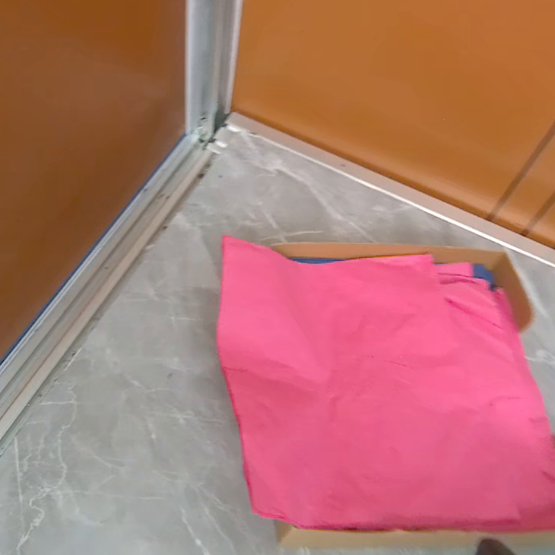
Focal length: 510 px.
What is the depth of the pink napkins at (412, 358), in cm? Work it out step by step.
Real span ≈ 22.2 cm
Opposite edges: (412, 246), (413, 546)
Apparent span = √((413 − 412)² + (546 − 246)²) = 300 px
Distance from the camera = focal length × real span ÷ apparent span = 510 × 22.2 ÷ 300 = 37.7 cm
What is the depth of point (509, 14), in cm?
41.6
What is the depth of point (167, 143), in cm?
57.6
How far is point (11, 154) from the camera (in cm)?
35.9
